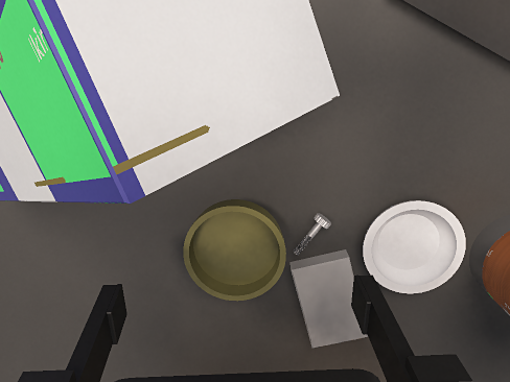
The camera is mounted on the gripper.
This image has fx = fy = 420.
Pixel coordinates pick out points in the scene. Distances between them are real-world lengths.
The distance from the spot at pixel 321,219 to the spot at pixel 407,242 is 51 mm.
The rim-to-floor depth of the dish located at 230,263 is 11 mm.
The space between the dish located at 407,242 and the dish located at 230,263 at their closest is 41 mm.
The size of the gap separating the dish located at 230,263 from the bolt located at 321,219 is 5 mm.
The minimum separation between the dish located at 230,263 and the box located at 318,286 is 5 mm.
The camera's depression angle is 74°.
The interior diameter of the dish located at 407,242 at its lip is 44 mm.
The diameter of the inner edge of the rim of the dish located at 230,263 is 50 mm.
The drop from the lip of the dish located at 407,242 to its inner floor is 9 mm.
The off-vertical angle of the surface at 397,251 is 90°.
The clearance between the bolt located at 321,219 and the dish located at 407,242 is 19 mm.
